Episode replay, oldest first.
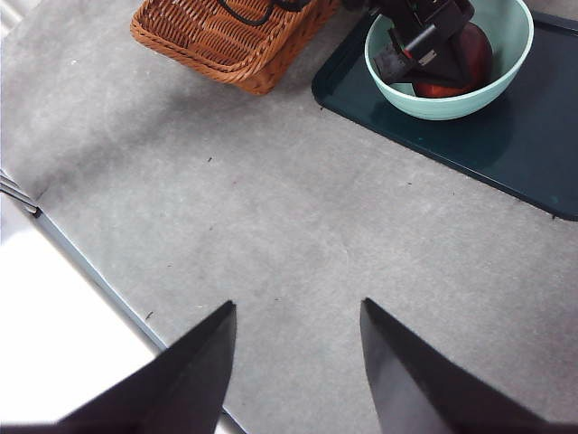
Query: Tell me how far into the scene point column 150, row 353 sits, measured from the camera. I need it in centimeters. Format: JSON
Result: {"estimate_cm": 34.4}
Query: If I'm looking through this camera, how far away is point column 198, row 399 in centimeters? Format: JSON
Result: {"estimate_cm": 8.9}
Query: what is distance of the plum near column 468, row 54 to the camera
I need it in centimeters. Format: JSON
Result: {"estimate_cm": 29.6}
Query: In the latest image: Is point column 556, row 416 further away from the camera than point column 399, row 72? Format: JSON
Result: {"estimate": false}
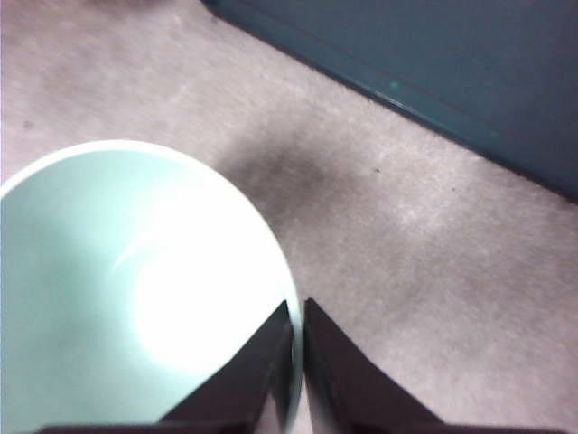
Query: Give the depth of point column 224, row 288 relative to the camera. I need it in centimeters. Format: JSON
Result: {"estimate_cm": 16.6}
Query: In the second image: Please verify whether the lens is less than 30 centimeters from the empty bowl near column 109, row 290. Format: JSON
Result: {"estimate": true}
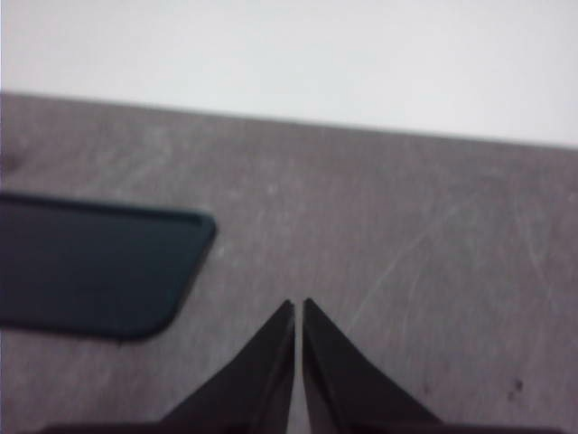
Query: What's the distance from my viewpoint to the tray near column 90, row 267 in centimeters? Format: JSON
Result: {"estimate_cm": 32.4}
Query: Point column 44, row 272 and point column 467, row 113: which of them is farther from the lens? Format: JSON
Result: {"estimate": "point column 467, row 113"}
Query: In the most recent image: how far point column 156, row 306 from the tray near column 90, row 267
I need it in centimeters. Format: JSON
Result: {"estimate_cm": 7.5}
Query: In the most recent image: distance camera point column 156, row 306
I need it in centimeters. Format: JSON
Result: {"estimate_cm": 29.2}
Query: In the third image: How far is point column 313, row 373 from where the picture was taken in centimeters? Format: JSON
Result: {"estimate_cm": 9.7}
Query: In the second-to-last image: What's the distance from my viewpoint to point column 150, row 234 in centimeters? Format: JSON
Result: {"estimate_cm": 16.7}
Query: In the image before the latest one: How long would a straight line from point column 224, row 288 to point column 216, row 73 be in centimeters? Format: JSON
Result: {"estimate_cm": 11.4}
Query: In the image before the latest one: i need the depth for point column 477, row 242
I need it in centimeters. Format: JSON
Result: {"estimate_cm": 17.7}
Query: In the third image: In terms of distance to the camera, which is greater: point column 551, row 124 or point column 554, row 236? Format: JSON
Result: {"estimate": "point column 551, row 124"}
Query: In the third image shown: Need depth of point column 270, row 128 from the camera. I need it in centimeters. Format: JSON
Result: {"estimate_cm": 65.4}
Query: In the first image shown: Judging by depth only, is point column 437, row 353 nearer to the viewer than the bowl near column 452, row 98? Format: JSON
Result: {"estimate": true}
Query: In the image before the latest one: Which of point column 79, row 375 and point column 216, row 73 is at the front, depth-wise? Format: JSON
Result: {"estimate": "point column 79, row 375"}
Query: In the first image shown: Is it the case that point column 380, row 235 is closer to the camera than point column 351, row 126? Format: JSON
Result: {"estimate": true}
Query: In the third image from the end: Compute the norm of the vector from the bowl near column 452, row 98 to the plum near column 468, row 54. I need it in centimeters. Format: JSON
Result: {"estimate_cm": 4.2}
